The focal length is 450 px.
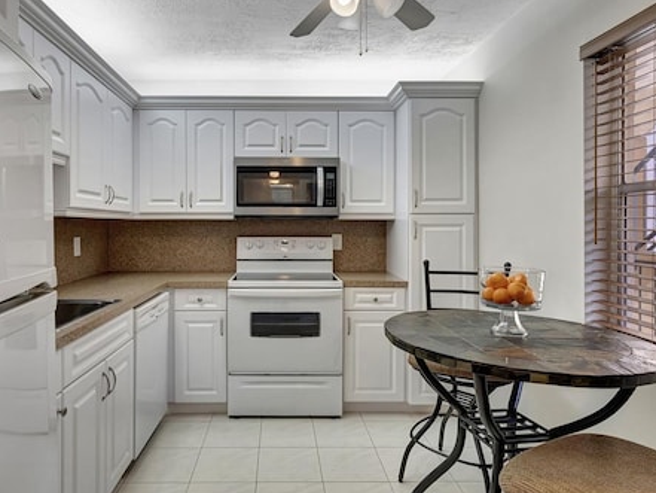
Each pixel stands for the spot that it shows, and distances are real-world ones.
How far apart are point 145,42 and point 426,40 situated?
182cm

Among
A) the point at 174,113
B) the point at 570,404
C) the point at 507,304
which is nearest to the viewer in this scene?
the point at 507,304

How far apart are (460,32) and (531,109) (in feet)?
2.57

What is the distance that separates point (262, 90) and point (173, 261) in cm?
155

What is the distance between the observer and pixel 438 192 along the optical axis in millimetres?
3091

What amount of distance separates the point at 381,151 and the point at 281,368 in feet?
5.57

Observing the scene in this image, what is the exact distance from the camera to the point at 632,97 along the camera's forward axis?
1862 mm

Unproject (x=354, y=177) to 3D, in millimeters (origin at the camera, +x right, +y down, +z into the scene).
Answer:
(182, -502, 3309)

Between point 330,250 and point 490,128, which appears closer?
point 490,128

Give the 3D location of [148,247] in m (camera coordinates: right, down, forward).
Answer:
(-1.45, 0.01, 3.48)

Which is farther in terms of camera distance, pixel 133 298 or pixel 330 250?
pixel 330 250

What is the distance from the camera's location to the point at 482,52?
3054 mm

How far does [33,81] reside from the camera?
94cm

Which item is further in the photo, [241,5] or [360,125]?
[360,125]

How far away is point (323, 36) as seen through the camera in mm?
2789

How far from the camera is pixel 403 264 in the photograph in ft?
10.5

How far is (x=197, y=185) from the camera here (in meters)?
3.19

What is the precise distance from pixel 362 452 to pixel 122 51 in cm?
296

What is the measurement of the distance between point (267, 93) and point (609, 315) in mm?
2738

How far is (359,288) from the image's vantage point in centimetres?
310

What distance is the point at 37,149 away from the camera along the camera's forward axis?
97 cm

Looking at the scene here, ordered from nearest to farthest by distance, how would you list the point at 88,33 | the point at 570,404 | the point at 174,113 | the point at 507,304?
the point at 507,304, the point at 570,404, the point at 88,33, the point at 174,113

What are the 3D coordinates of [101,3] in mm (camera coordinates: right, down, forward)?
(-1209, -1295, 2270)
